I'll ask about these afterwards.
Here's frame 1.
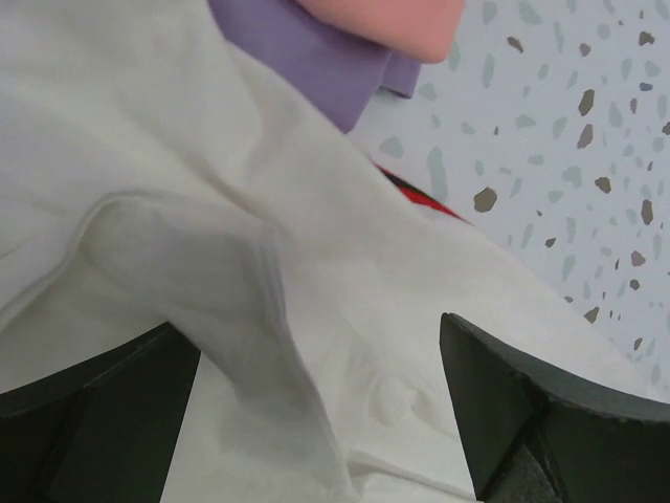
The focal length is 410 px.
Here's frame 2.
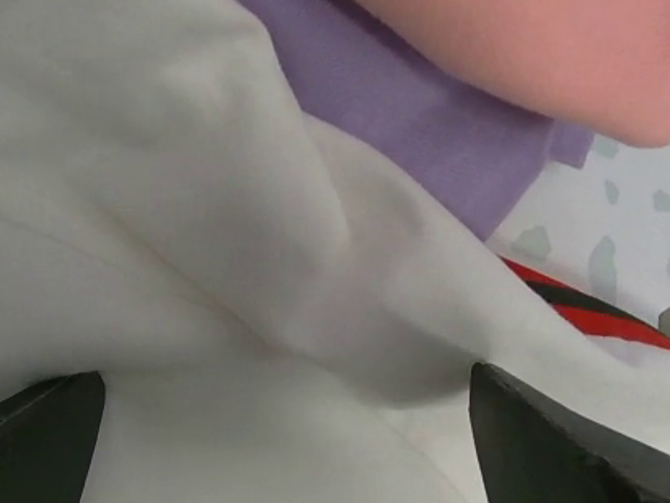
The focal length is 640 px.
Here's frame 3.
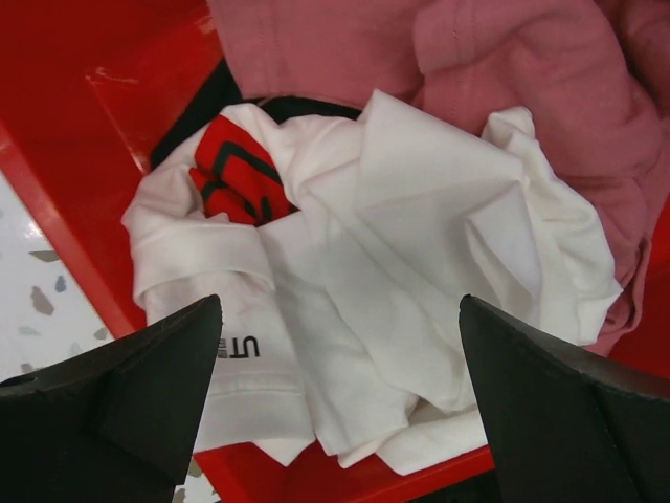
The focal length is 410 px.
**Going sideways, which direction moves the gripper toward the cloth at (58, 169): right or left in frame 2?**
left

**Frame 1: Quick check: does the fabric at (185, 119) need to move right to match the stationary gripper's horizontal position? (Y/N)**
Y

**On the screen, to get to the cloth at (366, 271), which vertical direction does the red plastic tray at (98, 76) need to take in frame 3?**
down

